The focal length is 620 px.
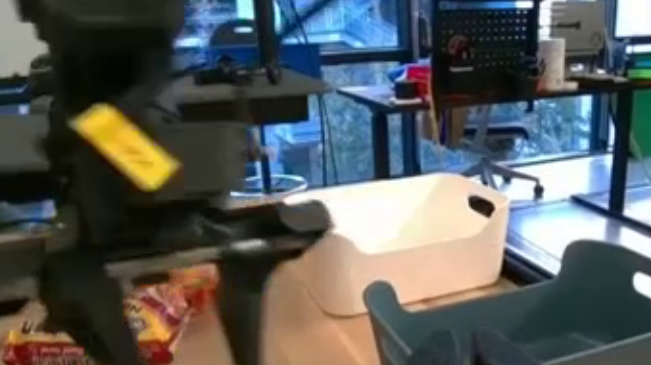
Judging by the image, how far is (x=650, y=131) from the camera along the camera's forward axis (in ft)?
14.01

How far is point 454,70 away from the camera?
232.7 cm

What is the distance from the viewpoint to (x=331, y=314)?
0.55 meters

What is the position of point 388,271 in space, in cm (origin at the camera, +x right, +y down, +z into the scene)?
(5.6, 7.8, 53.7)

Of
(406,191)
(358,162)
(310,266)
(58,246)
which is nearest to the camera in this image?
(58,246)

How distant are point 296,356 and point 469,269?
0.18m

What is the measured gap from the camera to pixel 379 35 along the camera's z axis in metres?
3.71

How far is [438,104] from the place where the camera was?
2.33m

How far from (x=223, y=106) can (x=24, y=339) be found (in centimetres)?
60.8

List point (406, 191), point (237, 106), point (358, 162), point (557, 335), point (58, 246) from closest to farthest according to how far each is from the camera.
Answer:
point (58, 246), point (557, 335), point (406, 191), point (237, 106), point (358, 162)

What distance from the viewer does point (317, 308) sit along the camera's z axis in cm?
56.6

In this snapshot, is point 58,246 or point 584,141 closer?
point 58,246

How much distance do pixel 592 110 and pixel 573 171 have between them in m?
0.47

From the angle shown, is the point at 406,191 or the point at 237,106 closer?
the point at 406,191

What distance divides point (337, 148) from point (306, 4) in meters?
0.83

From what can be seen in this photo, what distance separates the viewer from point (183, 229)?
12.59 inches

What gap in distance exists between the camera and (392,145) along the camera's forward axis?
11.596 ft

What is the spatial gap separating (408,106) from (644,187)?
2127 millimetres

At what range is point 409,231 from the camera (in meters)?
0.67

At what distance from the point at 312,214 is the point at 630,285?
9.50 inches

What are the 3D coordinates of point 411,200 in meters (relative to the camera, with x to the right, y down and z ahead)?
(0.095, 0.020, 0.672)

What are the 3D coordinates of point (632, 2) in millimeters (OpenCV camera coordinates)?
(2160, -1269, 4255)

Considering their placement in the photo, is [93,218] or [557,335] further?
[557,335]
